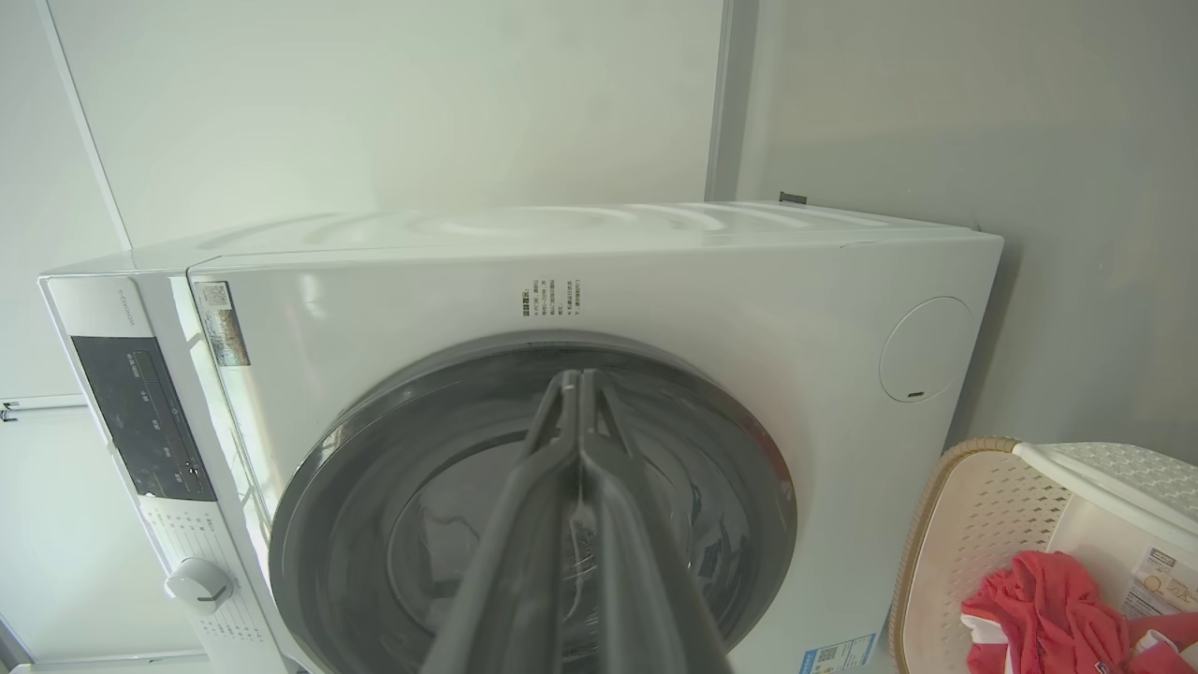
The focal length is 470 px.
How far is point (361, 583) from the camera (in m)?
0.445
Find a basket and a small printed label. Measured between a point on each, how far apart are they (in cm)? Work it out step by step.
Basket: pixel (1054, 513), depth ≈ 39.6 cm
Small printed label: pixel (550, 298), depth ≈ 37.9 cm
Offset in the image plane ≈ 48.0 cm
Depth offset = 39.6 − 37.9 = 1.7 cm
Straight-line distance = √(offset in the image plane² + depth offset²) = √(48.0² + 1.7²) = 48.0 cm
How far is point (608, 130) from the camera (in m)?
0.909
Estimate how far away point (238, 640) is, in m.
0.511
